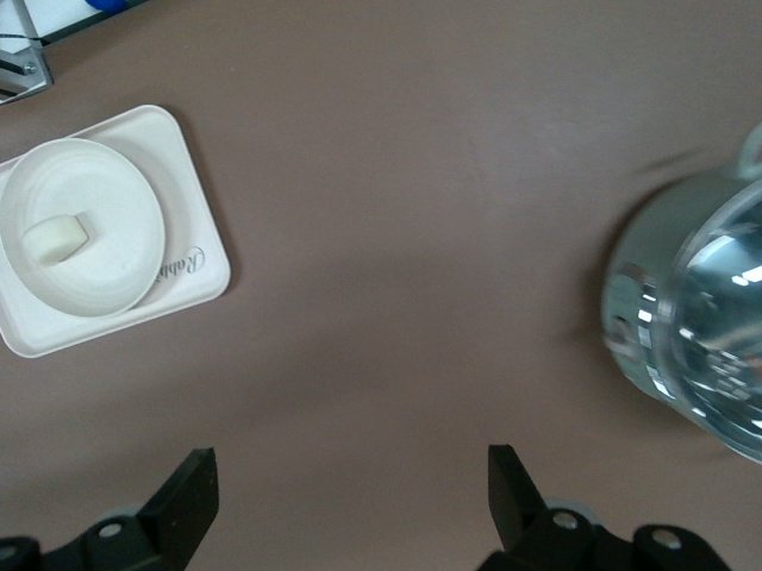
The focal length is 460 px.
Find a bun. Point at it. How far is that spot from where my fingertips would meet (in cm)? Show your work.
Where the fingertips would meet: at (353, 455), depth ≈ 16.4 cm
Bun: at (57, 238), depth ≈ 52.6 cm
Ahead = object depth − fingertip depth = 52.6 − 16.4 = 36.2 cm
Right of the fingertips ≈ -36.6 cm
Down from the fingertips ≈ -11.6 cm
Total distance = √(ahead² + right² + down²) = √(36.2² + (-36.6)² + (-11.6)²) = 52.8 cm
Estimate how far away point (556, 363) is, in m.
0.49
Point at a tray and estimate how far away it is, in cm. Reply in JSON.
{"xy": [191, 268], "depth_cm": 51.8}
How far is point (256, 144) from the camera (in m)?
0.49
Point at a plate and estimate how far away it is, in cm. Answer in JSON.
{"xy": [114, 202], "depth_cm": 51.7}
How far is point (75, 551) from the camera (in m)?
0.10
